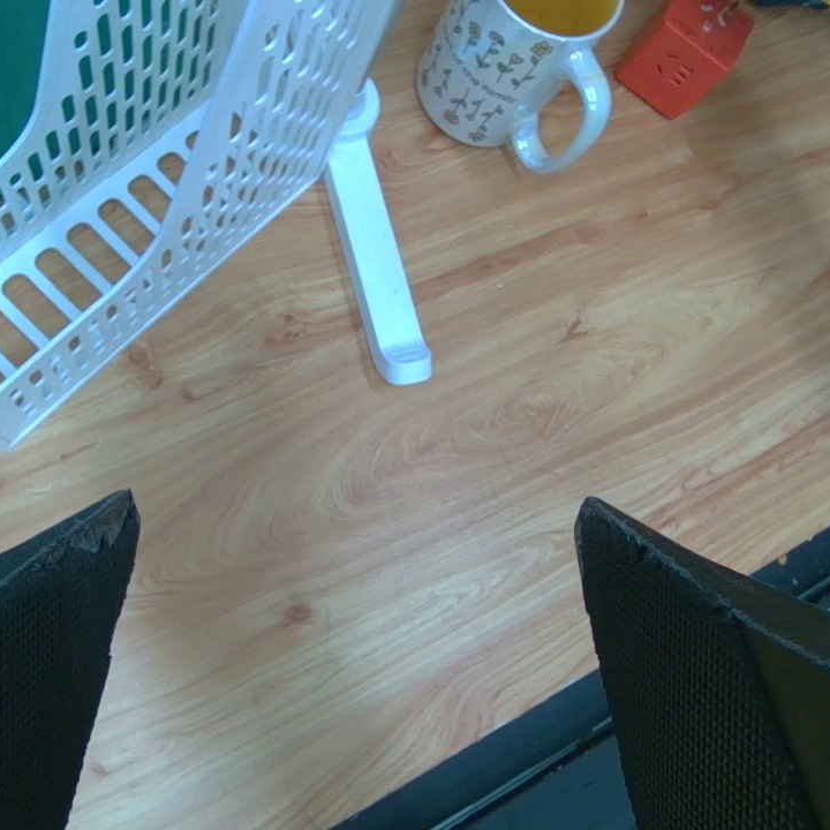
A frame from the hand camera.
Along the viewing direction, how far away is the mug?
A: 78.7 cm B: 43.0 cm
B
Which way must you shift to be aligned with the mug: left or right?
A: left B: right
B
